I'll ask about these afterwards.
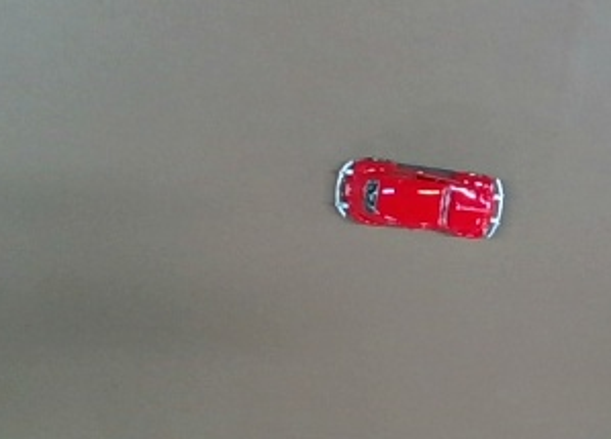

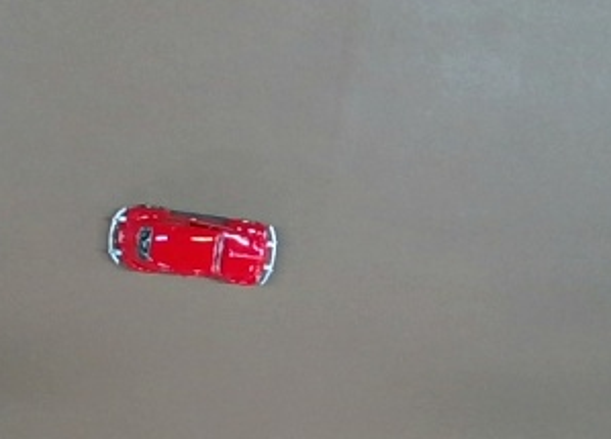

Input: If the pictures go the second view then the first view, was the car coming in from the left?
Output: yes
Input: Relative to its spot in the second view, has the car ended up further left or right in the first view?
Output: right
